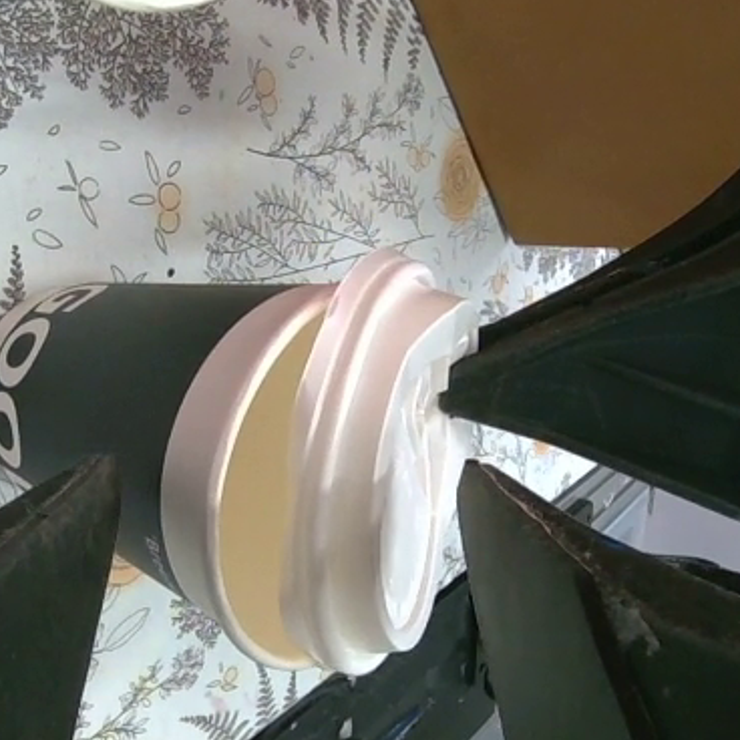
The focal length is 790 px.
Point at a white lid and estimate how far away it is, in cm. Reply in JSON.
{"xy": [381, 455], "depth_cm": 14.3}
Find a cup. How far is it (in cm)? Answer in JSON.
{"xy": [268, 419], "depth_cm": 14.4}
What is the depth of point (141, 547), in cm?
15.7
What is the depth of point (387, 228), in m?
0.358
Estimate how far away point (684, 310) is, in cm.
16.8
